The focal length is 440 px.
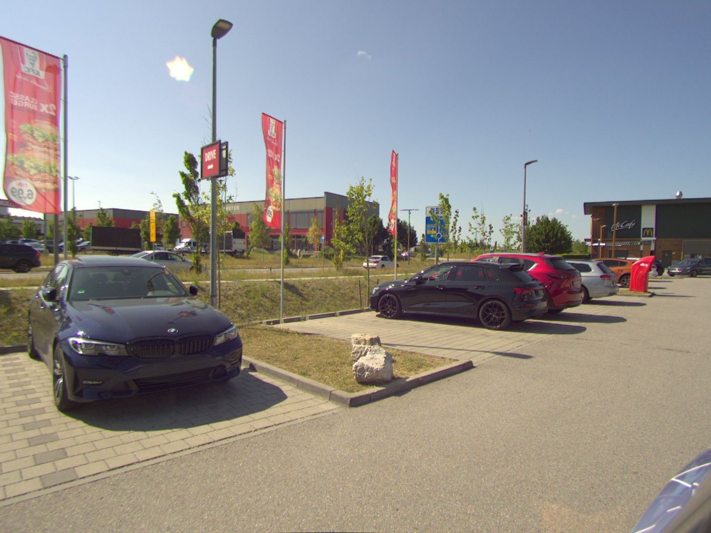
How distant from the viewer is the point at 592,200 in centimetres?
6736

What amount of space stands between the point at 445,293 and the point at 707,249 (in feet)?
226

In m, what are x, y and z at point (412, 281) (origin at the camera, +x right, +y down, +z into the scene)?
(1.37, 0.35, 10.78)

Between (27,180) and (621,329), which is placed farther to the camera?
(27,180)

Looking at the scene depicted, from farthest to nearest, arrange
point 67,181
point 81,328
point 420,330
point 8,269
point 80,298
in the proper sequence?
1. point 8,269
2. point 67,181
3. point 420,330
4. point 80,298
5. point 81,328

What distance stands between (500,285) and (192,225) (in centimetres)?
1694

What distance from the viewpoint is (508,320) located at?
943cm

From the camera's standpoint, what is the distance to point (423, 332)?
8.98m

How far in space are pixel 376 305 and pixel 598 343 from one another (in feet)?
16.5

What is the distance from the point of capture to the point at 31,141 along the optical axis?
34.3 ft

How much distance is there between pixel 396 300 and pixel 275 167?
8.06 metres

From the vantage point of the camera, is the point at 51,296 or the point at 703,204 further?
the point at 703,204

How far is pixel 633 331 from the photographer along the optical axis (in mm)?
9416

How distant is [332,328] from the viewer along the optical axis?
30.5 ft

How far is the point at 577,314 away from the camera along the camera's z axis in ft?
39.7

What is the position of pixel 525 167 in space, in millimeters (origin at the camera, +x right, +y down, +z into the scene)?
(8121, -4546, 21505)

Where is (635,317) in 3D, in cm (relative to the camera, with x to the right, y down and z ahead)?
(699, 124, 1148)

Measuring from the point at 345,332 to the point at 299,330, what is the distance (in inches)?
36.6

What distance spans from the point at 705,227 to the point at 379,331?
72.0 metres

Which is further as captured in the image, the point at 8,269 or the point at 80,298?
the point at 8,269

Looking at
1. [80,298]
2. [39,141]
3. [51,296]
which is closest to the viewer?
[51,296]

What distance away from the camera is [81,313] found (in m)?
4.28

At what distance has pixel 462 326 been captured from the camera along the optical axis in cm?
981
